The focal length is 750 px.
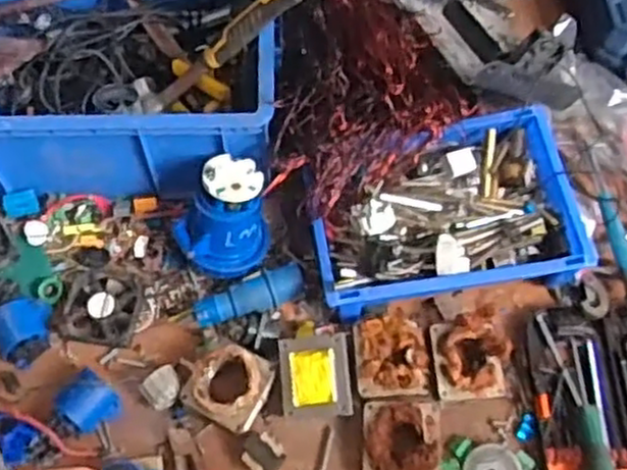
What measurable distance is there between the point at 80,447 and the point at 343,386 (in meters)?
0.294

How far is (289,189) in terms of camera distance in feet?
3.122

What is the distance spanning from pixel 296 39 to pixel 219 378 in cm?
41.3

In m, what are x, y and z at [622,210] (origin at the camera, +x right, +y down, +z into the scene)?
(0.414, -0.033, 0.985)

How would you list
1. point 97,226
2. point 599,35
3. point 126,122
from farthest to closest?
point 599,35, point 97,226, point 126,122

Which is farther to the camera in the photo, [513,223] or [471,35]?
[471,35]

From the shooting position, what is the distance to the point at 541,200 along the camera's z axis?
0.898 meters

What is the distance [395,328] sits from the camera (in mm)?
857

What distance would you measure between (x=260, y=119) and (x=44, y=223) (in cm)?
31.9

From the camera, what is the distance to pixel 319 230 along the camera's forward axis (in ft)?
2.845

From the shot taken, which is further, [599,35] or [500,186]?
[599,35]

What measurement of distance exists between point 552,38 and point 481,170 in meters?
0.226

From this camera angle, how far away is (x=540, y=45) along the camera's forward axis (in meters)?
0.967

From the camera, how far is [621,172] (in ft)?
3.268

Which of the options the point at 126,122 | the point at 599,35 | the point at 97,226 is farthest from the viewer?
the point at 599,35

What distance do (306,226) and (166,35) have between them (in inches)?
14.08

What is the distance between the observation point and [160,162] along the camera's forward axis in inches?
35.48

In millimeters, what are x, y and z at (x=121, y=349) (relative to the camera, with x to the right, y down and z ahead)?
(-224, 132, 897)

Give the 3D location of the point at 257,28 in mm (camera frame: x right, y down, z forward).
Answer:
(-65, -243, 858)

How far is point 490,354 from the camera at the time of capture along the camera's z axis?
0.867 m

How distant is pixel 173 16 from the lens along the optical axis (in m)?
1.030

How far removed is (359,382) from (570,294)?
293 millimetres

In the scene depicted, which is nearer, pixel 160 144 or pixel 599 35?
pixel 160 144
